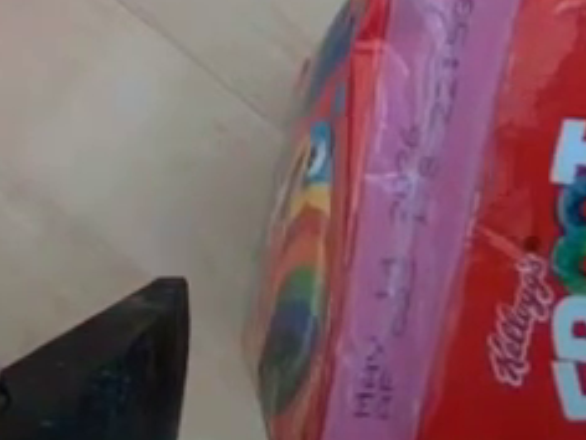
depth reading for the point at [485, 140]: 7.5 cm.
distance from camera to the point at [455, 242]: 7.6 cm.
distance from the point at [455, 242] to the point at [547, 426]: 1.9 cm.
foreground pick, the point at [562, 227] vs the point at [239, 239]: The point at [562, 227].
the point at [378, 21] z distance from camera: 7.6 cm.
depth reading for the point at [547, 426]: 7.6 cm.
